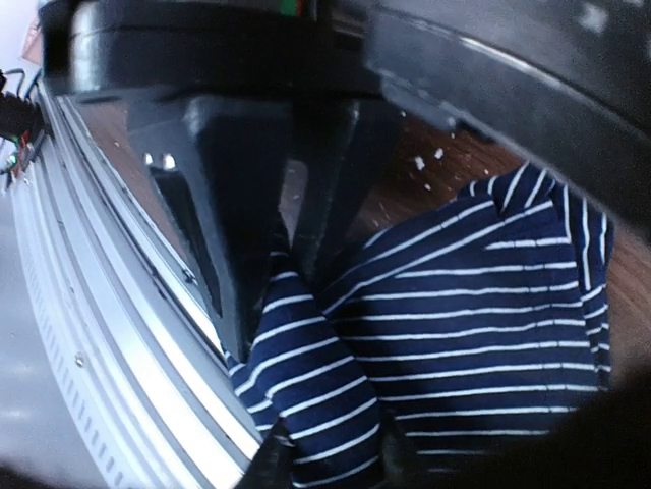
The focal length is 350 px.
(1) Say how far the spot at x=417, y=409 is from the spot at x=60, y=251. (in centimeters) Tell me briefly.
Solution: The distance of the spot at x=417, y=409 from the spot at x=60, y=251 is about 28.1cm.
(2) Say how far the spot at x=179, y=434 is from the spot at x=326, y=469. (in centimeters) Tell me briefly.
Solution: The distance of the spot at x=179, y=434 from the spot at x=326, y=469 is about 11.1cm.
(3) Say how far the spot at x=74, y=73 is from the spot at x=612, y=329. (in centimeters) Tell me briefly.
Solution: The distance of the spot at x=74, y=73 from the spot at x=612, y=329 is about 15.1cm.
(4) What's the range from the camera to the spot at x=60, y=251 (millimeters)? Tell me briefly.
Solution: The range from the camera to the spot at x=60, y=251 is 223mm.
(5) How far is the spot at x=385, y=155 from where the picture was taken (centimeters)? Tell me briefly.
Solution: In this image, the depth of the spot at x=385, y=155 is roughly 8.4cm.
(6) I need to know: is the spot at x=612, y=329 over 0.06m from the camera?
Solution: Yes
